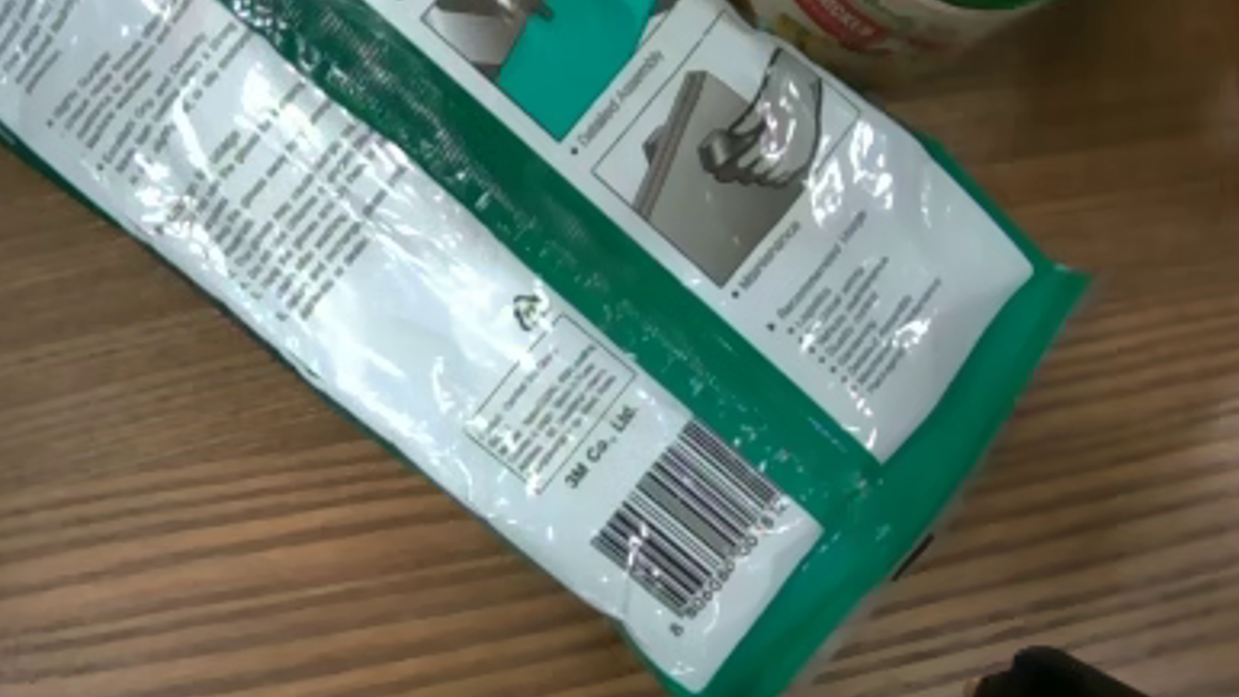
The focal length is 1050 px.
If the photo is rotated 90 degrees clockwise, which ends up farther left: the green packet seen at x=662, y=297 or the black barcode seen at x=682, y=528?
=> The black barcode
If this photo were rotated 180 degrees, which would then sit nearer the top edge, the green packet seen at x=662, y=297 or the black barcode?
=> The black barcode
